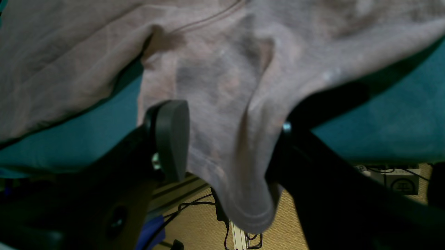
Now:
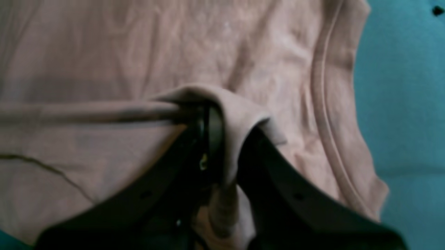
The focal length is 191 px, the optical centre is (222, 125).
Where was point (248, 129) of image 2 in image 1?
moved
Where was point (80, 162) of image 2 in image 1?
out of view
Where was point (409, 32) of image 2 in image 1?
out of view
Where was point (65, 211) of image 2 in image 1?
out of view
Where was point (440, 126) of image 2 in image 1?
out of view
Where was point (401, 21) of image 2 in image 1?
out of view
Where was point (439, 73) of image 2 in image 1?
out of view
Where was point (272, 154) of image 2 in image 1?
on the gripper
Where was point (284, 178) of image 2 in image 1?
on the gripper
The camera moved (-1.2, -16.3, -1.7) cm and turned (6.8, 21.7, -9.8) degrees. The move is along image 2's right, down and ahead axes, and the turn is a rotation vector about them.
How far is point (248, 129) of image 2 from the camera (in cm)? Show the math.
Match in image 1: it moved, so can't triangulate
Estimated depth ≈ 9.2 cm
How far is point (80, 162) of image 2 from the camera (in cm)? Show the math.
Match in image 1: out of view, so can't triangulate
Estimated depth ≈ 12.6 cm
